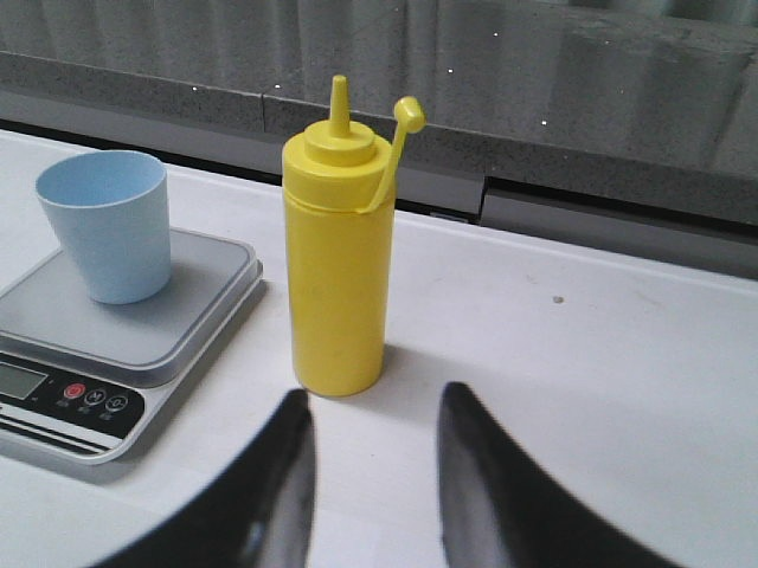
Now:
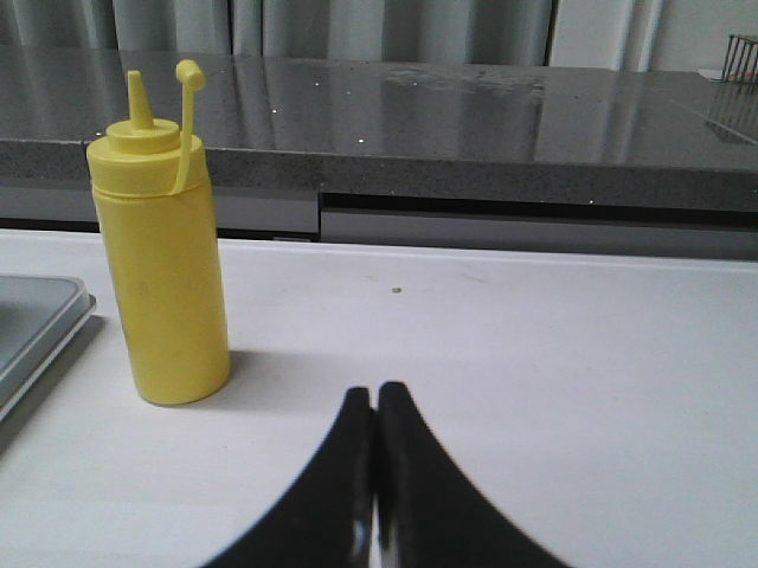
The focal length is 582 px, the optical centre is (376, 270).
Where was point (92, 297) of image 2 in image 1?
[260, 263]
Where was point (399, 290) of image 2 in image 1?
[561, 300]
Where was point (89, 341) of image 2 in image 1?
[254, 306]
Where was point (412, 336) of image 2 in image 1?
[572, 361]
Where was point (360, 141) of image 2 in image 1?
[543, 123]
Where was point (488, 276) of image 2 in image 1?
[665, 298]
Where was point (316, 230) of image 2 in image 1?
[476, 211]
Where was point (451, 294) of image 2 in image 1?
[620, 314]
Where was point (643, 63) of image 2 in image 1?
out of view
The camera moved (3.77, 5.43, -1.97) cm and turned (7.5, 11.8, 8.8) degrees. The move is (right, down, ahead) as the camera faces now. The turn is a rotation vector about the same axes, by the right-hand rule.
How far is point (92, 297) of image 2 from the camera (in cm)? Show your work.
In image 1: (260, 263)
Lens distortion: small
Corrected for the turn = (260, 263) rotated by (-7.5, -11.8, -8.8) degrees = (133, 371)
Disparity in y = 371 − 297 = 74 px
Pixels from centre = 371 − 270 = 101 px
Depth = (focal length × move down − pixels from centre × move ahead) / disparity = (582 × 5.43 − 101 × (-1.97)) / 74 = (3160.26 − (-198.97)) / 74 = 3359.23 / 74 = 45.4 cm
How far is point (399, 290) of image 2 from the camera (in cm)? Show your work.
In image 1: (561, 300)
Lens distortion: small
Corrected for the turn = (561, 300) rotated by (-7.5, -11.8, -8.8) degrees = (445, 355)
Disparity in y = 355 − 290 = 65 px
Pixels from centre = 355 − 270 = 85 px
Depth = (focal length × move down − pixels from centre × move ahead) / disparity = (582 × 5.43 − 85 × (-1.97)) / 65 = (3160.26 − (-167.45)) / 65 = 3327.71 / 65 = 51.2 cm
